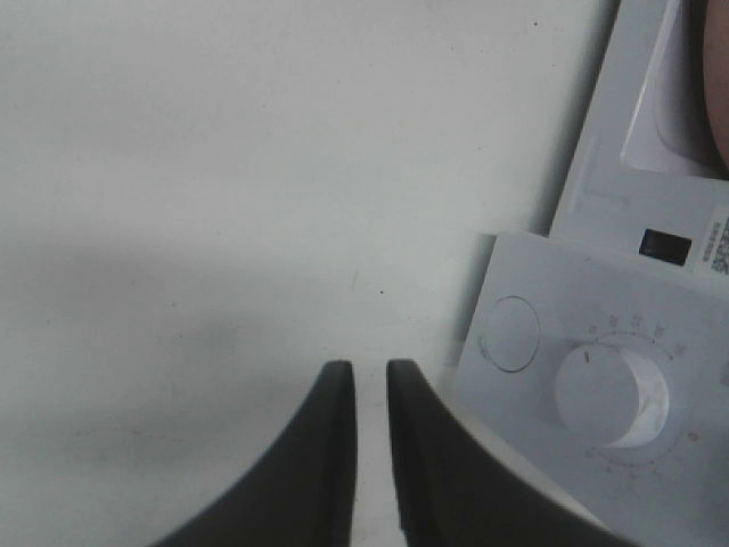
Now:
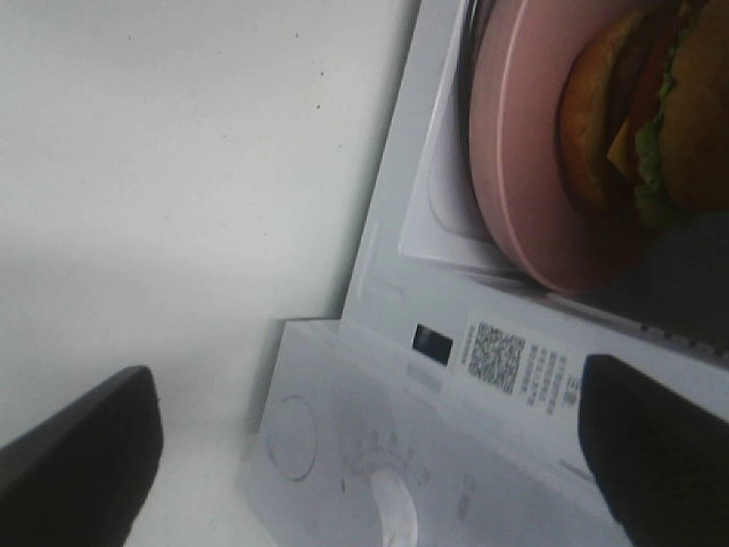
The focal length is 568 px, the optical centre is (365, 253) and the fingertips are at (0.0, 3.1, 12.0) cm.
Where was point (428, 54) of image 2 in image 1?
out of view
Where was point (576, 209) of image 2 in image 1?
out of view
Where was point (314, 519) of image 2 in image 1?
[538, 403]
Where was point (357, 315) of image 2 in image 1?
[569, 229]
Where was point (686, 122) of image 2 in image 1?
out of view
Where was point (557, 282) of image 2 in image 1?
out of view
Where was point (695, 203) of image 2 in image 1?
out of view
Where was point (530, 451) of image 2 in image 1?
out of view
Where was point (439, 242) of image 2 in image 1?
[663, 158]
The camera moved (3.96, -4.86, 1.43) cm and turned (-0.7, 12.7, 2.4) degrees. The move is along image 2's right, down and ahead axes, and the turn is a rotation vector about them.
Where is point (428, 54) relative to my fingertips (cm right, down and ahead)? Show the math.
In image 1: out of view, so can't triangulate
Estimated depth ≈ 27.3 cm
Right of the camera = (x - centre x) * depth / focal length = (428 - 365) * 27.3 / 568 = 3.0 cm
Down from the camera = (y - centre y) * depth / focal length = (54 - 253) * 27.3 / 568 = -9.6 cm
Offset = (right, down, depth) - fingertips = (3.0, -9.6, 27.3) - (0.0, 3.1, 12.0) = (3.0, -12.7, 15.3) cm
Between the fingers? no
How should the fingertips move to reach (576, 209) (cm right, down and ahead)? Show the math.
In image 1: out of view, so can't triangulate
Estimated depth ≈ 33.3 cm
Right of the camera = (x - centre x) * depth / focal length = (576 - 365) * 33.3 / 568 = 12.4 cm
Down from the camera = (y - centre y) * depth / focal length = (209 - 253) * 33.3 / 568 = -2.6 cm
Offset = (right, down, depth) - fingertips = (12.4, -2.6, 33.3) - (0.0, 3.1, 12.0) = (12.4, -5.7, 21.3) cm
Between the fingers? no
